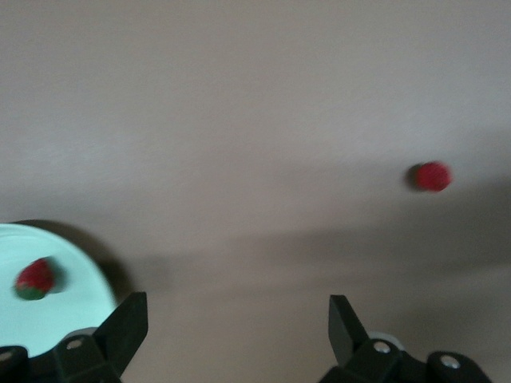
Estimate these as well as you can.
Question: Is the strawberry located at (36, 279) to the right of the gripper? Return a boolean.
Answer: false

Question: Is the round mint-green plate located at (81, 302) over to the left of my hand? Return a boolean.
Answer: true

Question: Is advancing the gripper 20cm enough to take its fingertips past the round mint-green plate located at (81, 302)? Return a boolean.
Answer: true

